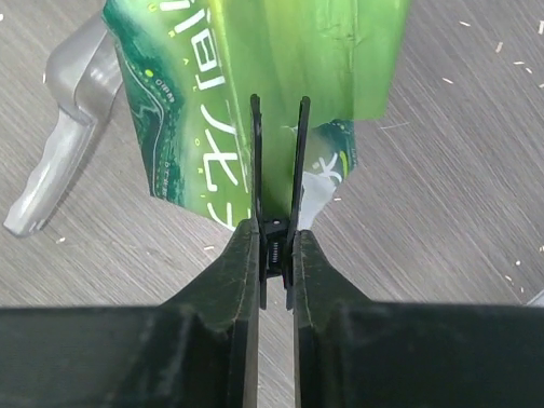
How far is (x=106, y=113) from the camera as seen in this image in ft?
1.168

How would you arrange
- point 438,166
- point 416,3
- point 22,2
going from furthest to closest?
point 438,166, point 416,3, point 22,2

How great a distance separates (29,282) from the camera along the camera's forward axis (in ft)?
1.246

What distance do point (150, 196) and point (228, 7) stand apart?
0.239 meters

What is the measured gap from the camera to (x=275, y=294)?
40.4 cm

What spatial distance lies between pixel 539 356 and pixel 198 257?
0.370m

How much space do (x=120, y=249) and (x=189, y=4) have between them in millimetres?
253

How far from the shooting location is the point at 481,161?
1.294ft

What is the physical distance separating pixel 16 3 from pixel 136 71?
18.8 cm

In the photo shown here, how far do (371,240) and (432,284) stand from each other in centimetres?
8.0

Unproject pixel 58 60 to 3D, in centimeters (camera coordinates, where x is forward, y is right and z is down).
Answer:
(33.9, -17.2, -11.6)

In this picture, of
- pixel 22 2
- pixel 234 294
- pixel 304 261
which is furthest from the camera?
pixel 22 2

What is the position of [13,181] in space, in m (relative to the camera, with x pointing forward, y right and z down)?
(0.361, -0.218, -0.019)

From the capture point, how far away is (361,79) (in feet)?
0.609

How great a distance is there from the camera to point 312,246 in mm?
121

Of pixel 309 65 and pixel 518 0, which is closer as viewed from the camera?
pixel 309 65

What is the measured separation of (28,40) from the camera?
0.339 metres

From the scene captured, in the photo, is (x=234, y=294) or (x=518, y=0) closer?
(x=234, y=294)

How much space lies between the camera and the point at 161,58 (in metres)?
0.213

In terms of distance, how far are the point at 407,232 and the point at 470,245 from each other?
2.66 inches

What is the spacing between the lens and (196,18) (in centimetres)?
19.0

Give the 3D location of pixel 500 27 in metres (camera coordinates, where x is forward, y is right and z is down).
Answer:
(0.369, 0.209, -0.161)

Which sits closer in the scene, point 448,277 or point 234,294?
point 234,294
